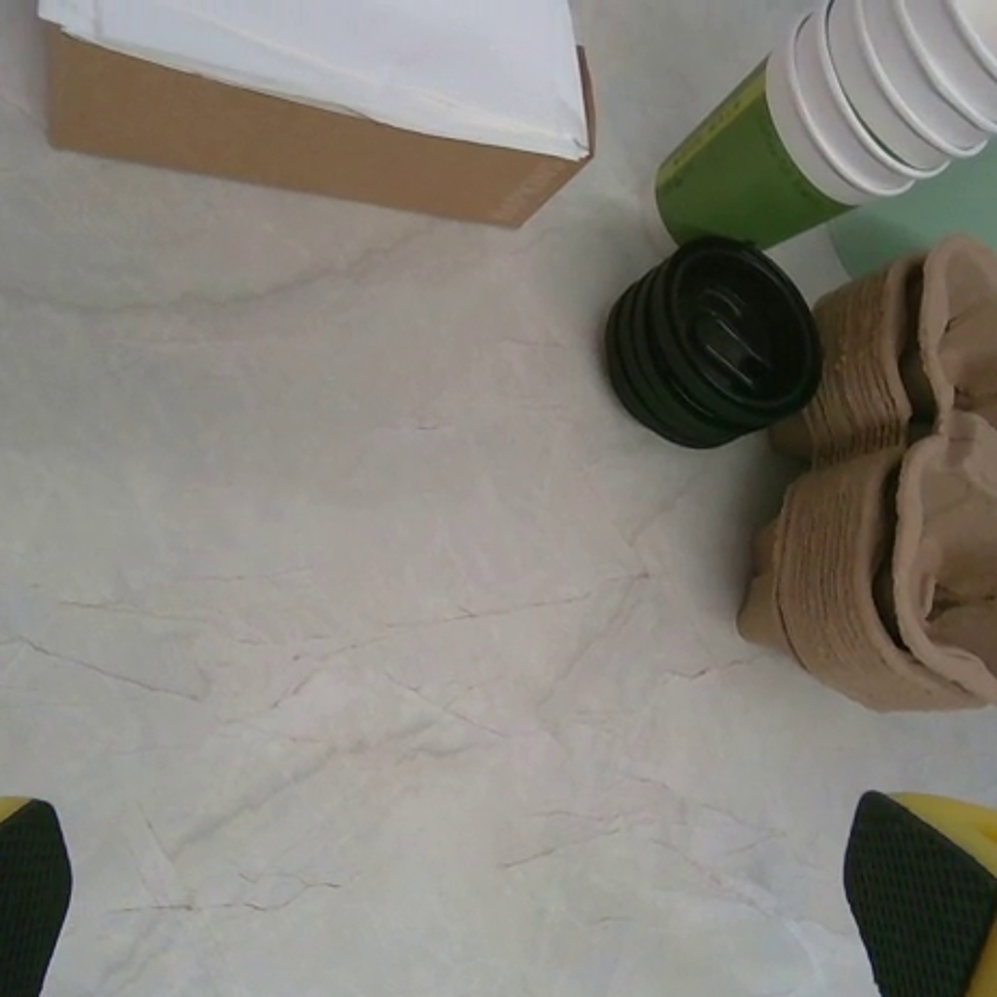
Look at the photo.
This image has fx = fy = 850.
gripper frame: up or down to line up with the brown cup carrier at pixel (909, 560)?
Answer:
Down.
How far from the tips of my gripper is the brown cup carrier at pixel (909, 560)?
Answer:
~296 millimetres.
